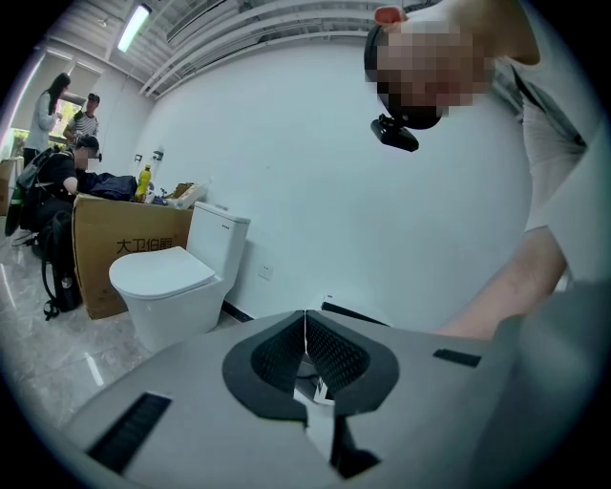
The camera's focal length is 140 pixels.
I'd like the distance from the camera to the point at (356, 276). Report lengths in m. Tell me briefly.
The depth of the point at (356, 276) is 0.682 metres.
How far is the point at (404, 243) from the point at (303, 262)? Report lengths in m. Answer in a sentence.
As the crow flies, the point at (404, 243) to the point at (303, 262) is 0.516 metres.
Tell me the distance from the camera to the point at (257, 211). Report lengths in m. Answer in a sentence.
The distance from the camera to the point at (257, 211) is 0.798 metres.
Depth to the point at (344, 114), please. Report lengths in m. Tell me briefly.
The point at (344, 114) is at a depth of 0.643 metres.
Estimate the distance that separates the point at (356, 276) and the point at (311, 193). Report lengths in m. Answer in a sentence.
Between the point at (356, 276) and the point at (311, 193), the distance is 0.477 metres.
